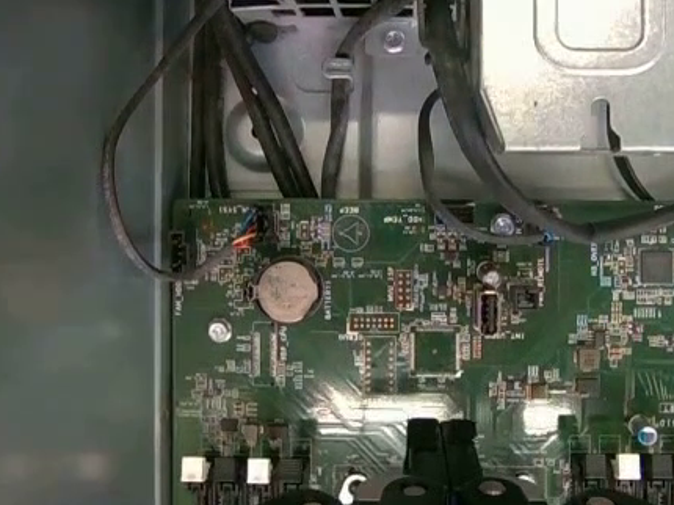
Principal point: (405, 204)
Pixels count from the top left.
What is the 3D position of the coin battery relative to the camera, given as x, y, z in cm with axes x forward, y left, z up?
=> (20.2, 3.9, -2.6)
